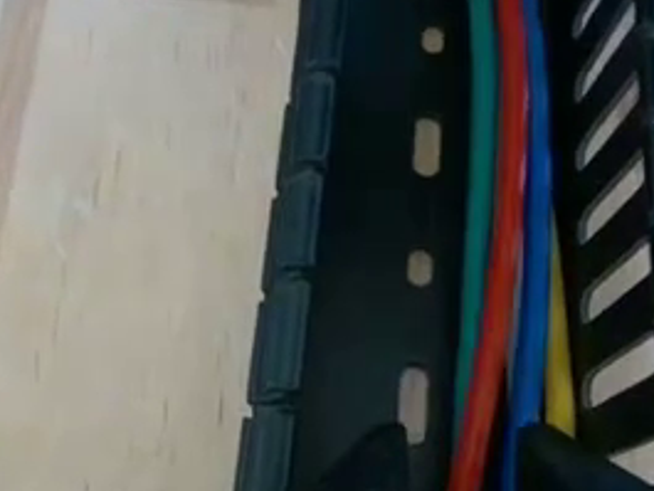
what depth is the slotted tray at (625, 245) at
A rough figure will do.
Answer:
5 in
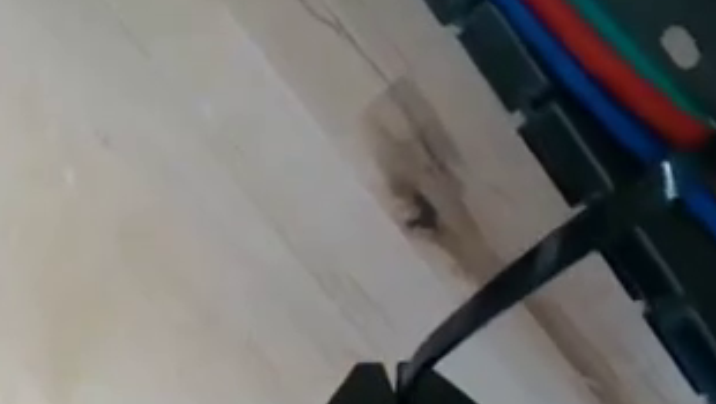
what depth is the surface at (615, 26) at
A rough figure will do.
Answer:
5 in
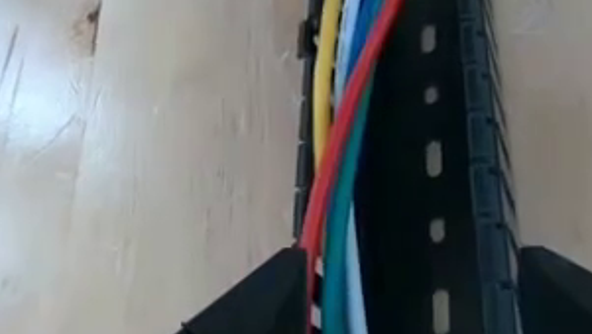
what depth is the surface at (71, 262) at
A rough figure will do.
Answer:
10 in
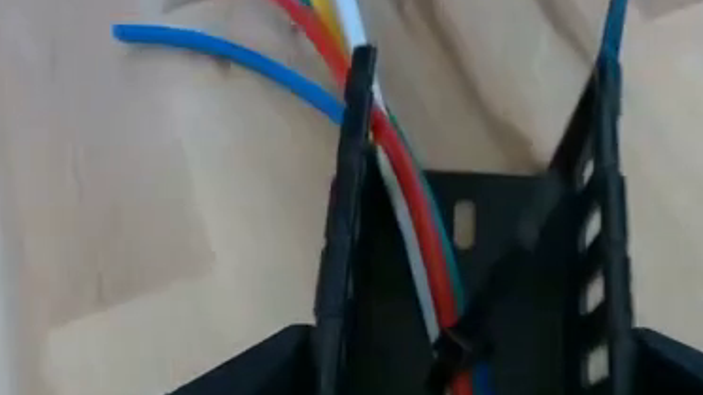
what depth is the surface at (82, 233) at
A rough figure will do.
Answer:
6 in
